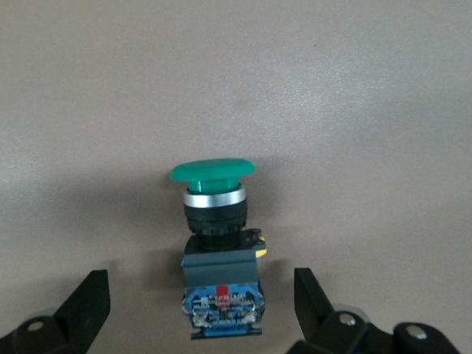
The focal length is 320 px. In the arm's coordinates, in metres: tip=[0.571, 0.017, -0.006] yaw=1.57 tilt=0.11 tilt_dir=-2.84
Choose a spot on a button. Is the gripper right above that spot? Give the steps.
Button: at (213, 232)
Spot straight below the gripper: (201, 274)
Error right in the image ≈ 0.008 m
Error up in the image ≈ 0.028 m
Image right, in the arm's axes = (cos(yaw), sin(yaw)) = (cos(1.57), sin(1.57)) = (0.001, 1.000)
Image up, in the arm's axes = (-sin(yaw), cos(yaw)) = (-1.000, 0.001)
Move = error right × image right + error up × image up = 0.008 × (0.001, 1.000) + 0.028 × (-1.000, 0.001) = (-0.028, 0.008) m
Target = tip + move = (0.571, 0.017) + (-0.028, 0.008) = (0.543, 0.025) m
Distance to move = √((-0.028)² + 0.008²) = 0.029 m
Lined up (within 0.02 m)? 0.029 ≥ 0.02, so no
